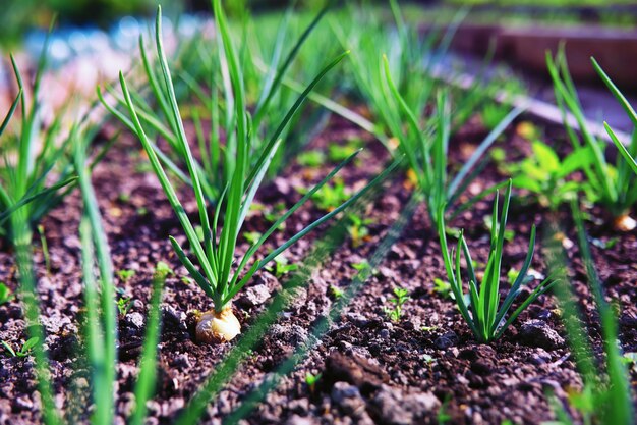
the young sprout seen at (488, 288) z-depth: 62.9 cm
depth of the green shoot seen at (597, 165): 82.8 cm
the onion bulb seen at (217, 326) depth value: 66.3 cm
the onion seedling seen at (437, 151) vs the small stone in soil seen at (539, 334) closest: the small stone in soil
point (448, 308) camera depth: 72.8 cm
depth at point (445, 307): 72.9 cm
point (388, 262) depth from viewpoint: 81.5 cm
